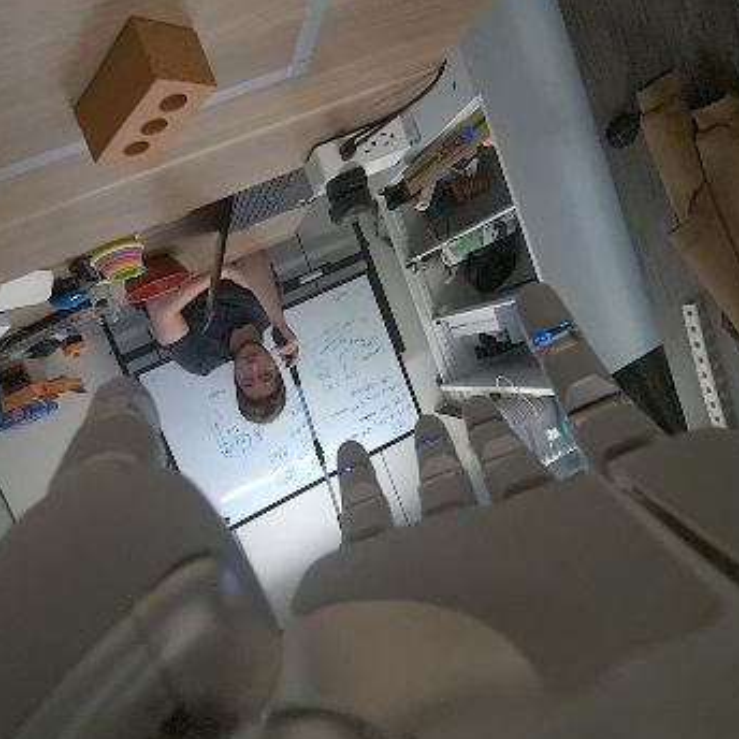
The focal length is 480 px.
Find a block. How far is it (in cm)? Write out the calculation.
Location: (151, 87)
Opposite edges: (90, 153), (192, 31)
Span in pixels = sqrt((192 - 90)^2 + (153 - 31)^2) = 159 px
Physical span: about 11.1 cm
Depth = focal length * physical span / span in pixels = 480 * 11.1 / 159 = 33.5 cm
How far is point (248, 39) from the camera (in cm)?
37.6
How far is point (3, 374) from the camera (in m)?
1.99
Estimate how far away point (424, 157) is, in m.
1.84
